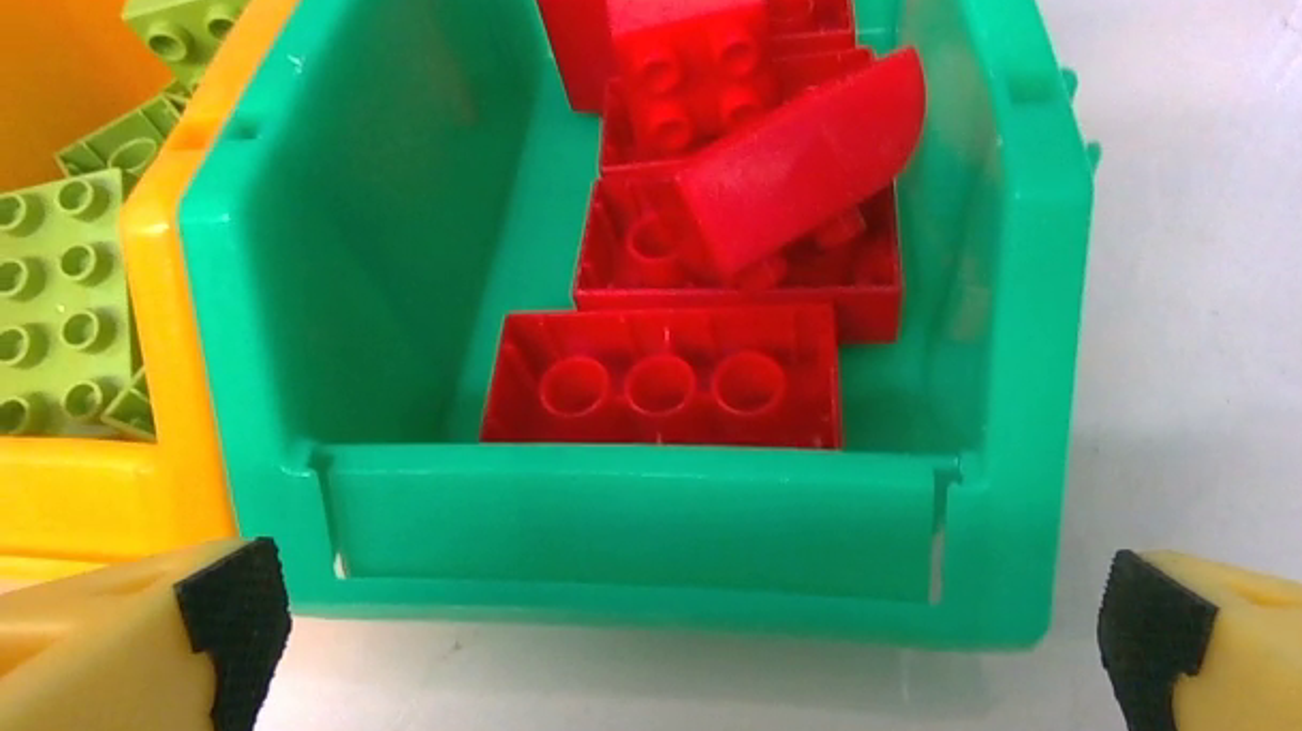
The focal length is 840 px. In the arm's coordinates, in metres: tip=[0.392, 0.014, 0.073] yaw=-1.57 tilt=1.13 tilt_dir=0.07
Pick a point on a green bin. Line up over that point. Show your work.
Green bin: at (642, 524)
Spot straight below the gripper: (741, 706)
Offset right in the picture ≈ -0.010 m
Offset up in the picture ≈ 0.017 m
Picture right, in the arm's axes = (cos(yaw), sin(yaw)) = (cos(-1.57), sin(-1.57)) = (0.001, -1.000)
Picture up, in the arm's axes = (-sin(yaw), cos(yaw)) = (1.000, 0.001)
Move = offset right * picture right + offset up * picture up = -0.010 * (0.001, -1.000) + 0.017 * (1.000, 0.001) = (0.017, 0.010) m
Target = tip + move = (0.392, 0.014) + (0.017, 0.010) = (0.409, 0.024) m
Distance to move = sqrt(0.017^2 + 0.010^2) = 0.01972 m
Lined up before moving (within 0.02 m)? 0.01972 < 0.02, so yes
